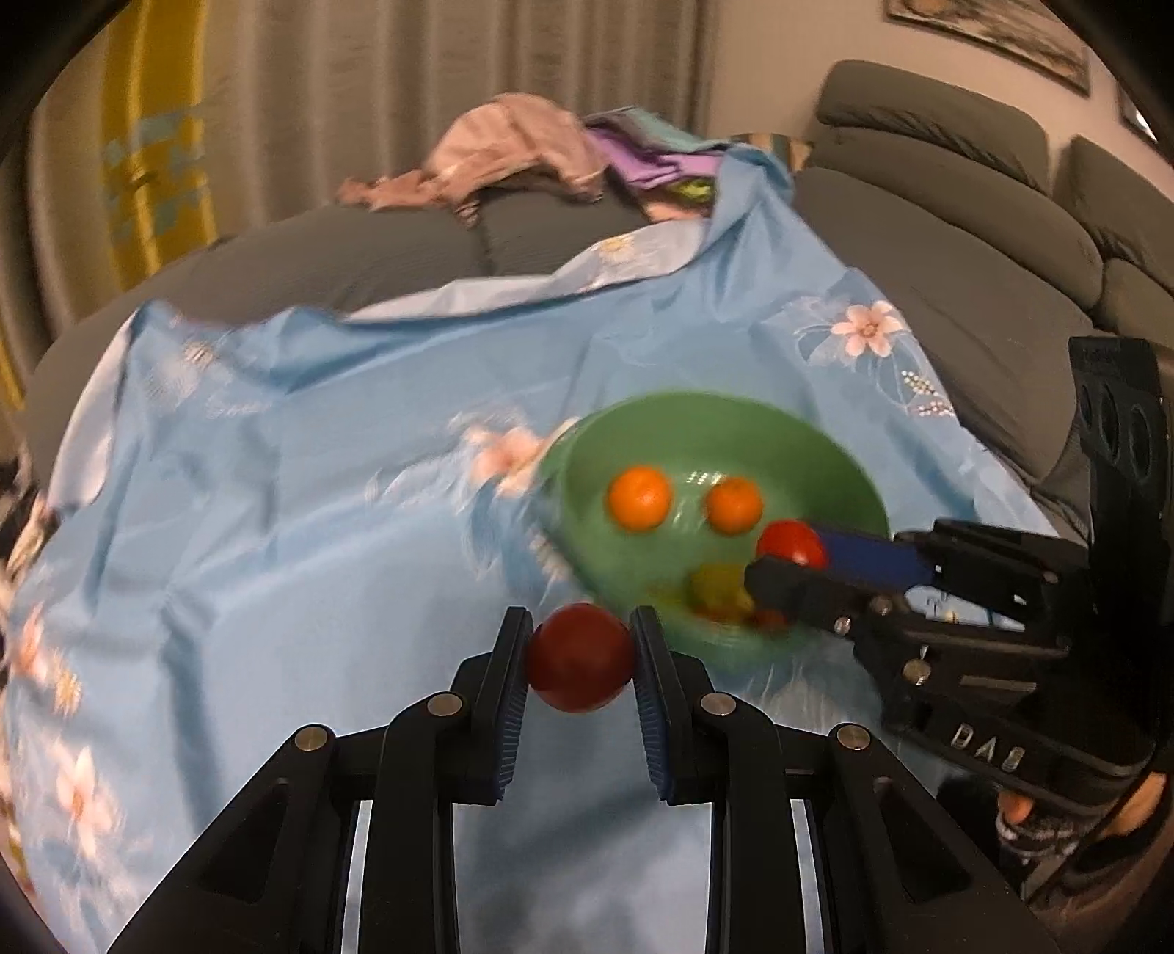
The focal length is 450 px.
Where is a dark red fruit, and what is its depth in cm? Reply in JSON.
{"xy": [582, 655], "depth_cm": 10.1}
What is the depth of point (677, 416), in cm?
32.7
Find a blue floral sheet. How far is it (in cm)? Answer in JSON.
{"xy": [294, 478], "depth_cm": 33.8}
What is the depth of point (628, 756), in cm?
20.2
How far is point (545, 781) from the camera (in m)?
0.200
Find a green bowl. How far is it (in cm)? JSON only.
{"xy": [734, 419], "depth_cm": 32.7}
